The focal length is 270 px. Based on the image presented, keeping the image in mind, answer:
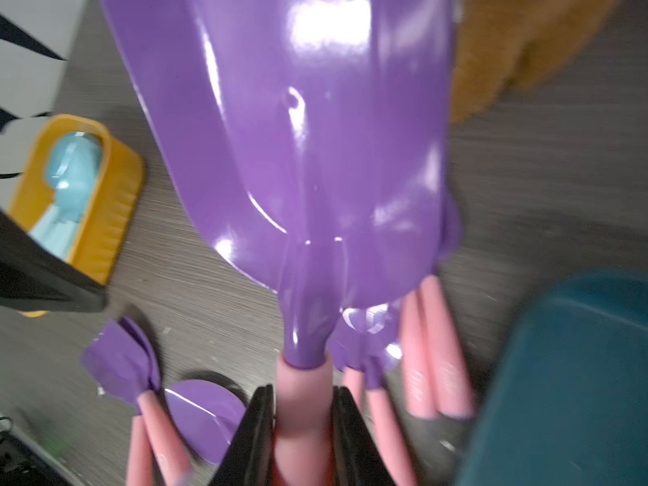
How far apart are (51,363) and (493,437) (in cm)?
57.0

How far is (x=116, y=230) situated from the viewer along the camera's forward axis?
349 millimetres

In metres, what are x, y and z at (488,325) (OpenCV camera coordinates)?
(0.140, 0.066, 0.242)

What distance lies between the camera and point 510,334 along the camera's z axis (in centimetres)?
23.6

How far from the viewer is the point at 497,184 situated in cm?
25.9

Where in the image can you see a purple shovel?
(303, 147)

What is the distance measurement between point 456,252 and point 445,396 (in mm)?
115

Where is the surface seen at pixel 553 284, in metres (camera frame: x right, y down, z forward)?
(0.184, 0.032, 0.232)

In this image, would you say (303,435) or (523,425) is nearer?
(303,435)

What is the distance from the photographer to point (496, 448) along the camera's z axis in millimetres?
224

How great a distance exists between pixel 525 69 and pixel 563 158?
0.079m

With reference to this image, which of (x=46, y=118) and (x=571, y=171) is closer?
(x=571, y=171)

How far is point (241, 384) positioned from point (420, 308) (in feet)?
0.677

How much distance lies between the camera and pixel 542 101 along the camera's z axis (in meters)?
0.261

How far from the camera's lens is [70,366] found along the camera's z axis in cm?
37.1

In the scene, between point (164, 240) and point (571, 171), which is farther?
point (164, 240)

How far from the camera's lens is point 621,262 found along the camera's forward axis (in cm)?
22.5

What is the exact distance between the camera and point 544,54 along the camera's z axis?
233 mm
